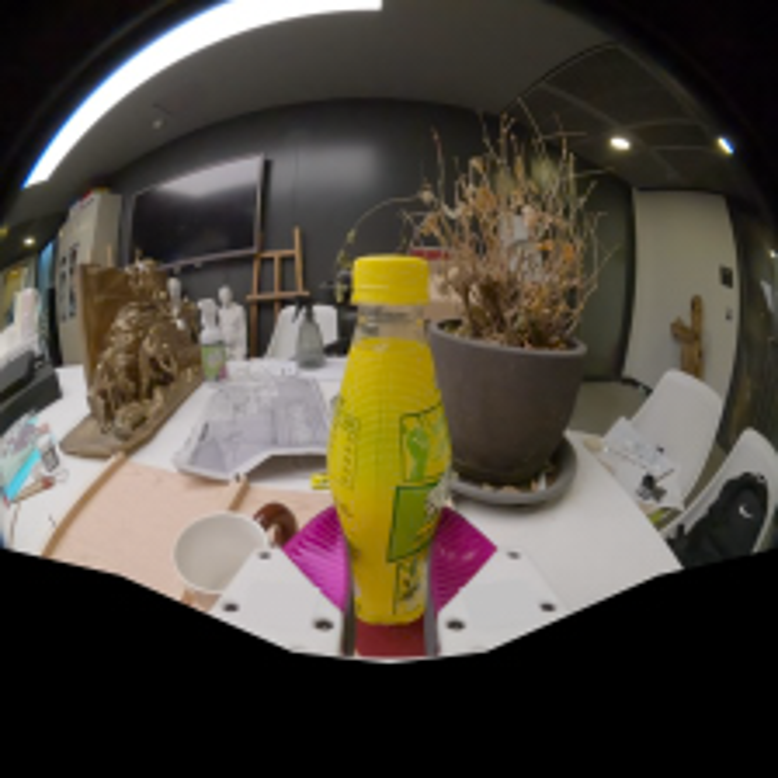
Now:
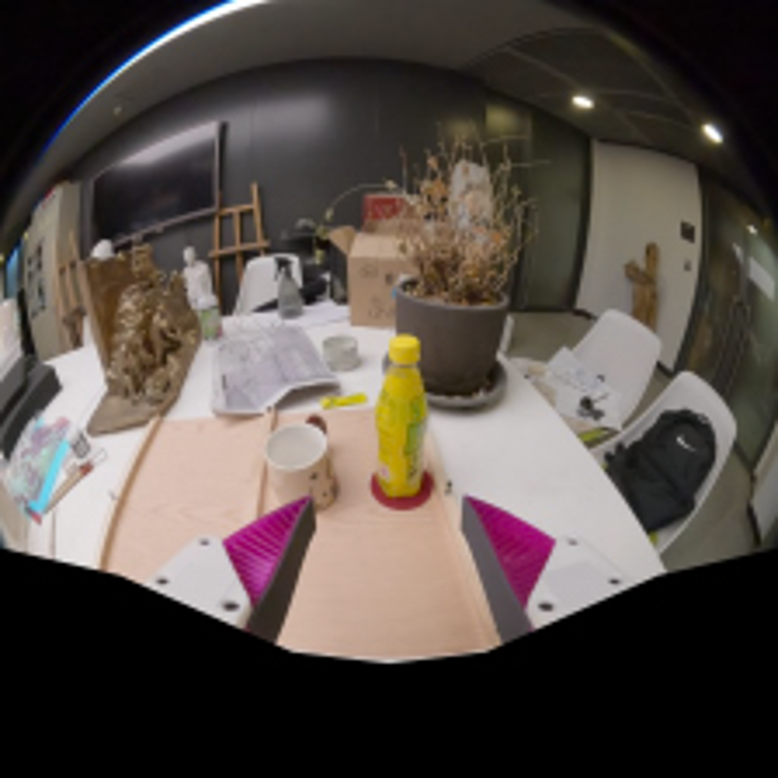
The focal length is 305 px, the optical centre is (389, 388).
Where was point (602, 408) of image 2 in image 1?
[664, 485]
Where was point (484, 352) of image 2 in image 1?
[552, 423]
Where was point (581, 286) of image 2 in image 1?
[629, 351]
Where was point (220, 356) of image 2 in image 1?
[213, 400]
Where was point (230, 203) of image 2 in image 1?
[272, 246]
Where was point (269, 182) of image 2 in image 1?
[312, 229]
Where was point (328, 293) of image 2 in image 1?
hidden
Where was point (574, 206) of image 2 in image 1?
[621, 265]
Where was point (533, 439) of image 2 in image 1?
[609, 548]
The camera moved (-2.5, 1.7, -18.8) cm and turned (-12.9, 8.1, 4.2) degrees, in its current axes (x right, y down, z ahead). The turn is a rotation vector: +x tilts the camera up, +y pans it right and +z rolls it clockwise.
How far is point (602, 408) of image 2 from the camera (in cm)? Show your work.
In image 1: (664, 485)
Lens distortion: too large to triangulate
Depth by eye: about 100.3 cm
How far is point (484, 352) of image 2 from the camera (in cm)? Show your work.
In image 1: (552, 423)
Lens distortion: too large to triangulate
Depth by eye: about 54.4 cm
